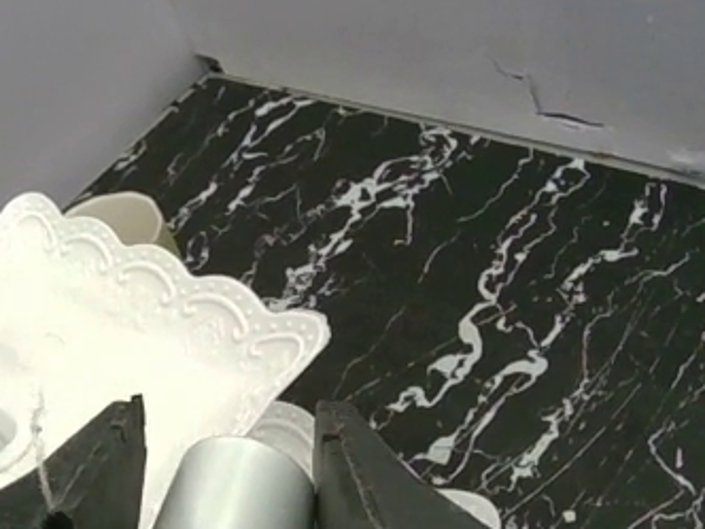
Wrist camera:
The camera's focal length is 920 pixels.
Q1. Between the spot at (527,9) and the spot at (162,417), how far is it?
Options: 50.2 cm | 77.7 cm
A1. 50.2 cm

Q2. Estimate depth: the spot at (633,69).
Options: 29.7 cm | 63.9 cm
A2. 63.9 cm

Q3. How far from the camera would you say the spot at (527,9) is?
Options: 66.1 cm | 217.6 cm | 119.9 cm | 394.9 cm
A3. 66.1 cm

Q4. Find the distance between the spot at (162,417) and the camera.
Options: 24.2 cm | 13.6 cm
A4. 24.2 cm

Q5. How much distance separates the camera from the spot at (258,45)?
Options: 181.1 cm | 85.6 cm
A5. 85.6 cm

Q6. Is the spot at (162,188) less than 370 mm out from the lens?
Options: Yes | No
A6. No

